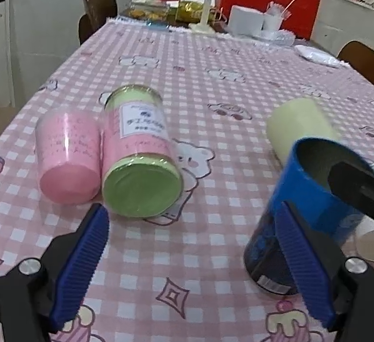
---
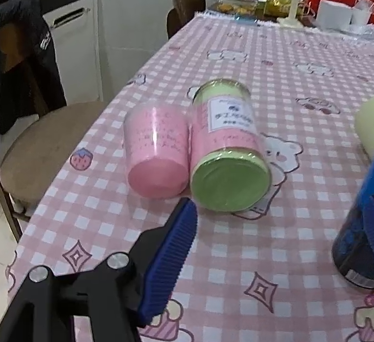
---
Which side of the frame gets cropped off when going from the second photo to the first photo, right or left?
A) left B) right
A
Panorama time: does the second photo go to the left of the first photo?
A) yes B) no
A
